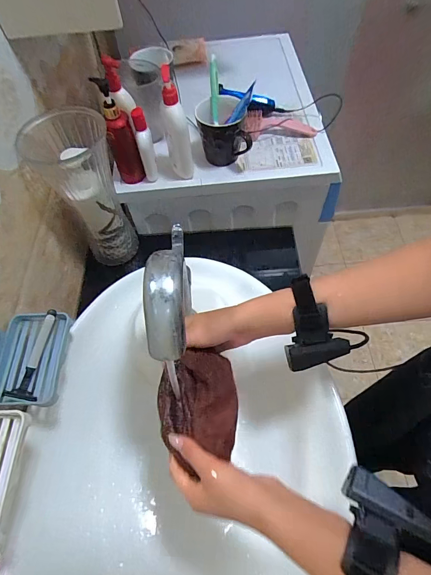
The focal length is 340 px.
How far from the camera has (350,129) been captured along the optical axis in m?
1.362

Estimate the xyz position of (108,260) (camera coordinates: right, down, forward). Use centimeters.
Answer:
(-23.3, -5.9, 73.3)

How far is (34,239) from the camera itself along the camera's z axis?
1.854 feet

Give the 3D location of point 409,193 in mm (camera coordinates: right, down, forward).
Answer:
(918, -444, 1622)

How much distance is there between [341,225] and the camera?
1.613 m

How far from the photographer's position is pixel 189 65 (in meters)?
0.901

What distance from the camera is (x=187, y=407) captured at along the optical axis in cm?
37.8

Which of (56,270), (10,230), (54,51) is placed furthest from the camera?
(54,51)

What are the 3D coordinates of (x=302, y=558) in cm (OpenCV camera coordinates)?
(6.9, 21.5, 27.0)

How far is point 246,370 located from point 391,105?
51.16 inches

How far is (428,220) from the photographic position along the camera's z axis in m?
1.586

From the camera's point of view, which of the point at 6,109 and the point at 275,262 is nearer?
the point at 6,109

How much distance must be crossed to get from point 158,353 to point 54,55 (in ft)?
2.376

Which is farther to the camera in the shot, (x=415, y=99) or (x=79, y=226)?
(x=415, y=99)

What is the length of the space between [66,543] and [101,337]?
27.5 cm

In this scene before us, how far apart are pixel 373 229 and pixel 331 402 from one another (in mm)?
1290

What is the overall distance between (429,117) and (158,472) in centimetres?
159.8

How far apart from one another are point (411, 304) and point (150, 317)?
0.257m

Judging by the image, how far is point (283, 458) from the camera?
489 mm

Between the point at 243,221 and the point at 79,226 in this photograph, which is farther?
the point at 243,221

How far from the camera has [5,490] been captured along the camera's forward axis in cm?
32.5

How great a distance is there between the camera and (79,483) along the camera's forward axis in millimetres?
482

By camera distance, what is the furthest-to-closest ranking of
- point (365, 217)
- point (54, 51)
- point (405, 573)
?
point (365, 217), point (54, 51), point (405, 573)
